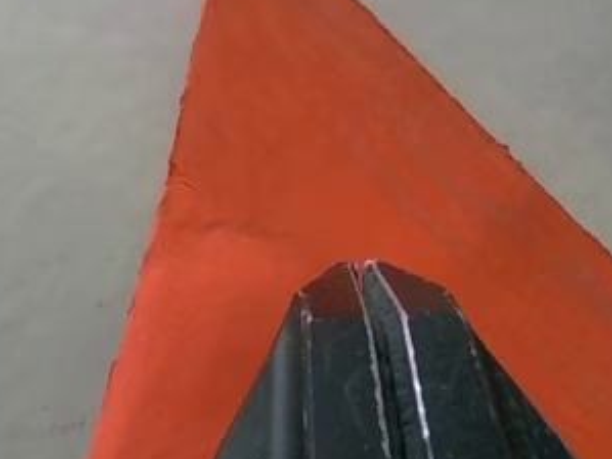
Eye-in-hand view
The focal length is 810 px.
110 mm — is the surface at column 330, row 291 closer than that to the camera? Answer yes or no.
yes

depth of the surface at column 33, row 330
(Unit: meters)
Approximately 0.105 m.

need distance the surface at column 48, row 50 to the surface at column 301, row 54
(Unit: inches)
Approximately 1.6 in.

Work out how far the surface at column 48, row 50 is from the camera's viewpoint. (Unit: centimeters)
Approximately 12.7 cm.

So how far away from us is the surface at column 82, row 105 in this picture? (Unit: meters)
It's 0.122 m away.

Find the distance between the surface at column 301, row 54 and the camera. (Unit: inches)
That's 4.9 in.

